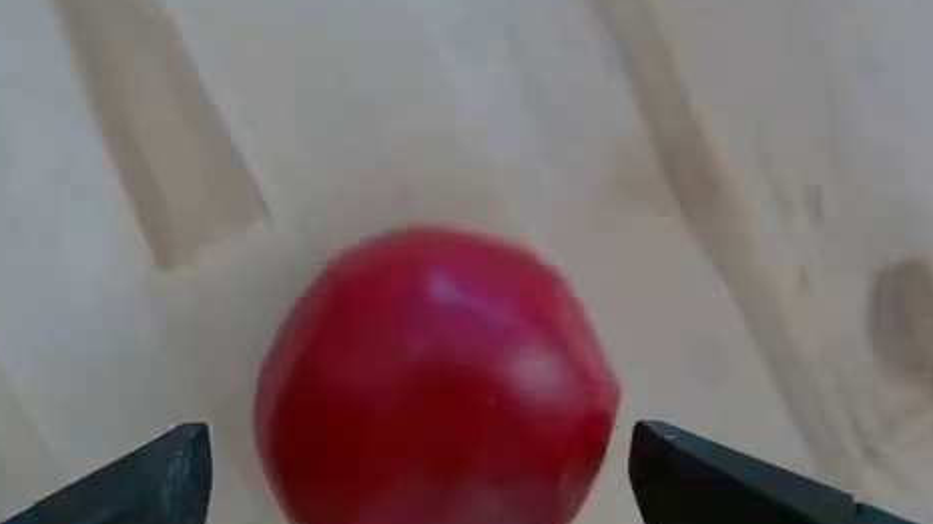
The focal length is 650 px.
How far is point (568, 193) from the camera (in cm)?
14.3
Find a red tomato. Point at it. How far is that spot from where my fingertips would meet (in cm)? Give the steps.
Where the fingertips would meet: pixel (434, 451), depth: about 10.9 cm
Red tomato: pixel (436, 388), depth: about 9.6 cm
Ahead = object depth - fingertip depth = 9.6 - 10.9 = -1.3 cm
Right of the fingertips: about -0.1 cm
Down from the fingertips: about -1.1 cm
Distance = sqrt(ahead^2 + right^2 + down^2) = sqrt((-1.3)^2 + (-0.1)^2 + (-1.1)^2) = 1.7 cm
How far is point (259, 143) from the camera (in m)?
0.147
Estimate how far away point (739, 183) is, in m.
0.139
